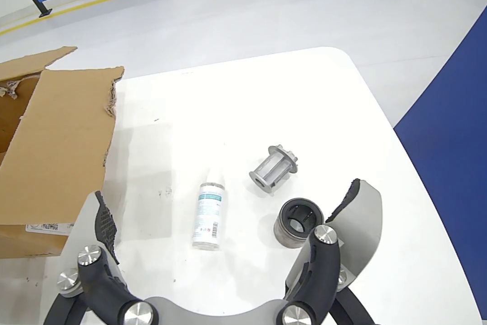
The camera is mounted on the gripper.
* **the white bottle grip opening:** 4.3 centimetres
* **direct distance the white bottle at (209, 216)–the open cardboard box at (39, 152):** 21.6 centimetres
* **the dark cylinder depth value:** 28.2 centimetres
